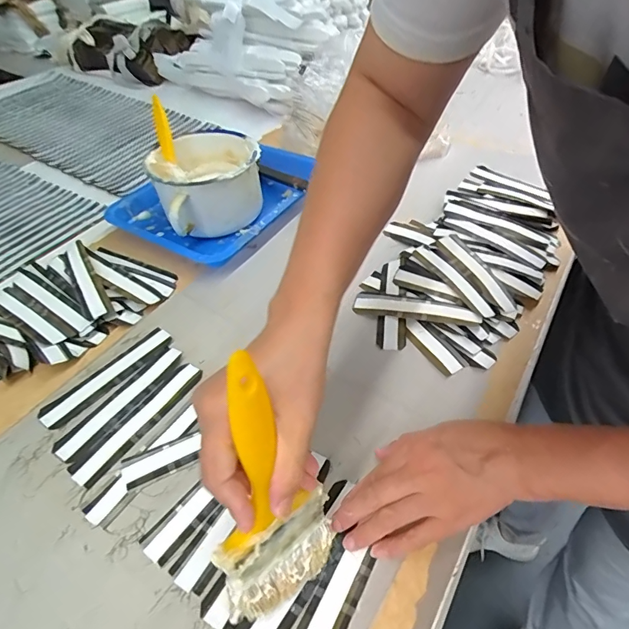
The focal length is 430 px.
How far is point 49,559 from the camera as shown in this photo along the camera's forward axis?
0.341 m

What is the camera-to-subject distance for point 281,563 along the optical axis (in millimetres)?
290

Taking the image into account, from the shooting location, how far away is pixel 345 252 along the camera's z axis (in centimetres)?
30.6

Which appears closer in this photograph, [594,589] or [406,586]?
[406,586]

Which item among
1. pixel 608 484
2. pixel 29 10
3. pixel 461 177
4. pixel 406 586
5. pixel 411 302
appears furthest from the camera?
pixel 29 10

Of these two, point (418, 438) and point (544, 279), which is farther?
point (544, 279)

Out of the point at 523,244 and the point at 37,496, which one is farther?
the point at 523,244

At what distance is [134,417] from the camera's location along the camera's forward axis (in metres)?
0.427

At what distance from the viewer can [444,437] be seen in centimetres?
32.0

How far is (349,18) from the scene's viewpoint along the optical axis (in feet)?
2.839

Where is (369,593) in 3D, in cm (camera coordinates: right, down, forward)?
(4.0, 20.0, 30.3)

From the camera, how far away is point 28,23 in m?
1.091

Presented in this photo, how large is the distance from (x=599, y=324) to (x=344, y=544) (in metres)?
0.400

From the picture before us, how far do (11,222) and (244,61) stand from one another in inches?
19.33

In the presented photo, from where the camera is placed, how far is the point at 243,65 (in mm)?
845

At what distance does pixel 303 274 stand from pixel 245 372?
0.284 ft

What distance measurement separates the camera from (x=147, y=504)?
0.366m

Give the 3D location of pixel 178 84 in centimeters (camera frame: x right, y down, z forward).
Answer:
(-28.1, -48.1, 94.7)

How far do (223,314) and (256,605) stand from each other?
312 mm

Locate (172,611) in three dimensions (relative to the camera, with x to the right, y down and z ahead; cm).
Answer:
(-10.0, 21.0, 30.8)

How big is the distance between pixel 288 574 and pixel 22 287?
1.525 ft

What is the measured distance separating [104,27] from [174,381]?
0.922 meters

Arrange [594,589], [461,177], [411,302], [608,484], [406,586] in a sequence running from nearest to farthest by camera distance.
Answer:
[608,484], [406,586], [411,302], [594,589], [461,177]
